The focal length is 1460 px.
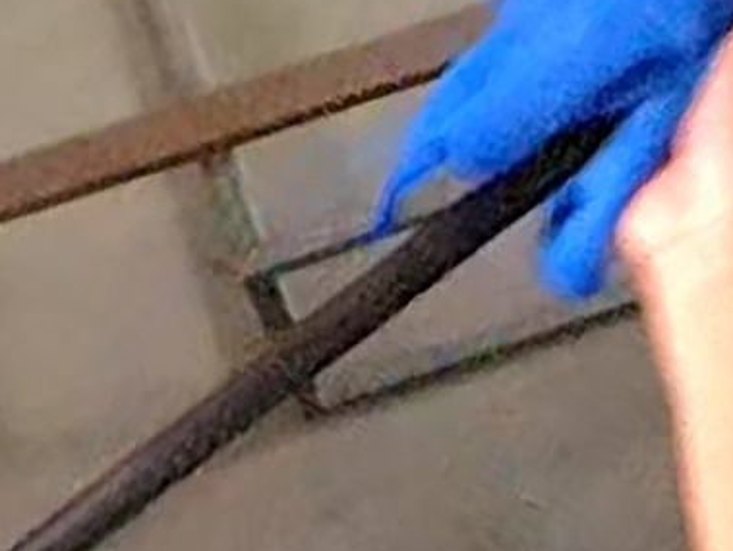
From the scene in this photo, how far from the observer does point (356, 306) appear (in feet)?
1.47

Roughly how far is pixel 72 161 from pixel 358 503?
584 mm

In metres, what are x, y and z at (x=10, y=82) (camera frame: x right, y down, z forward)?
(-0.348, -0.190, 1.462)

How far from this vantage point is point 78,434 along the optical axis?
4.560 feet

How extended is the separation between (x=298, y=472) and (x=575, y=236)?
1056mm

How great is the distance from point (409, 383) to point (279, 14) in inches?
17.87

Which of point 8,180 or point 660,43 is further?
point 8,180

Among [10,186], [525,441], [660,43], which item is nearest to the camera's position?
[660,43]

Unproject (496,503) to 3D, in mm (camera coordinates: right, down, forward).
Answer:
(122, 214, 1376)

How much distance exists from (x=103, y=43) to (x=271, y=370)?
42.90 inches

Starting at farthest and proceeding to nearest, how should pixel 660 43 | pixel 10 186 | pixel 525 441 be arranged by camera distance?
pixel 525 441 → pixel 10 186 → pixel 660 43

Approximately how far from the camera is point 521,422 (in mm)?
1364

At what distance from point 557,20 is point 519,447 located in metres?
0.97

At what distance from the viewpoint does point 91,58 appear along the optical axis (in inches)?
58.14

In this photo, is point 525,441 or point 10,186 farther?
point 525,441

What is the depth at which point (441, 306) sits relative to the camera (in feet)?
4.55

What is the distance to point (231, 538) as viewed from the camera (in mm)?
1468

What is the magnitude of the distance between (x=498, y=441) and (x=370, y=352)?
0.15 meters

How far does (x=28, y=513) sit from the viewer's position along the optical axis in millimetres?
1385

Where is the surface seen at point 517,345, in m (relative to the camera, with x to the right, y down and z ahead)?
(0.141, 0.065, 1.358)

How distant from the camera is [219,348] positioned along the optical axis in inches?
53.56

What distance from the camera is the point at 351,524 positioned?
1435mm
